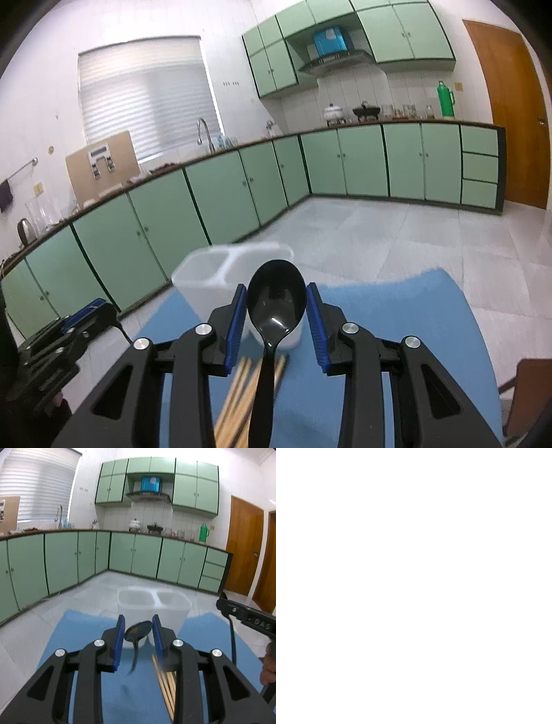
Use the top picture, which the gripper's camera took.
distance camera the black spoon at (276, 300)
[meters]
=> That's 0.097 meters.
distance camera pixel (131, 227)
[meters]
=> That's 1.108 meters.
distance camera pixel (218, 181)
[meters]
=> That's 1.519 meters.
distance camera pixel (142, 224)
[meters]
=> That's 1.161 meters.
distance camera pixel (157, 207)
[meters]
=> That's 1.226 meters.
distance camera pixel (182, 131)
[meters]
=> That's 1.743 meters.
